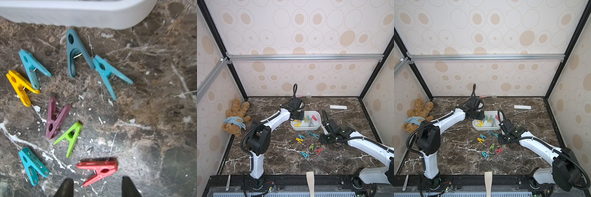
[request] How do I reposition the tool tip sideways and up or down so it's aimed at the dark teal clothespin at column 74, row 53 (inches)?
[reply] It needs 1.2in left and 2.7in up.
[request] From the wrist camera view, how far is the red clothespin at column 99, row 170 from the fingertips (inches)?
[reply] About 3.4in straight-line.
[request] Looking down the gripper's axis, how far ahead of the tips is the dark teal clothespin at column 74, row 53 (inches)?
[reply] 5.0in ahead.
